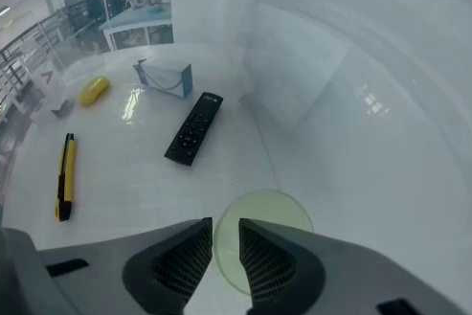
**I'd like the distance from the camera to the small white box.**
The camera sees the small white box at a depth of 10 inches.

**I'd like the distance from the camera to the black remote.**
The camera sees the black remote at a depth of 9 inches.

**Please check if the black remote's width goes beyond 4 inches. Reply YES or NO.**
NO

